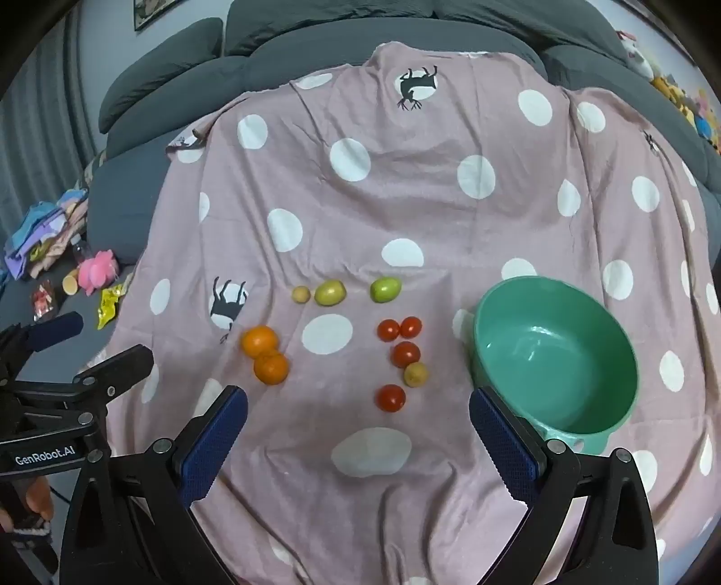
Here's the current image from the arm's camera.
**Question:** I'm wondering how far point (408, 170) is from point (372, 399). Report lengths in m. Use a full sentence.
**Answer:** A straight line from point (372, 399) to point (408, 170) would be 0.328 m long.

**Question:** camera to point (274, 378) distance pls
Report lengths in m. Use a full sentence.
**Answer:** The scene depth at point (274, 378) is 0.300 m.

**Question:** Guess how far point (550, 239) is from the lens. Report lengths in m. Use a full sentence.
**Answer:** Point (550, 239) is at a depth of 0.400 m.

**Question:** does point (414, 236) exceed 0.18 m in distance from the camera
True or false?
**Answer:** True

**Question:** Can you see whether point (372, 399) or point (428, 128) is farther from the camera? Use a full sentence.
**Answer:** When point (372, 399) and point (428, 128) are compared by camera distance, the farther is point (428, 128).

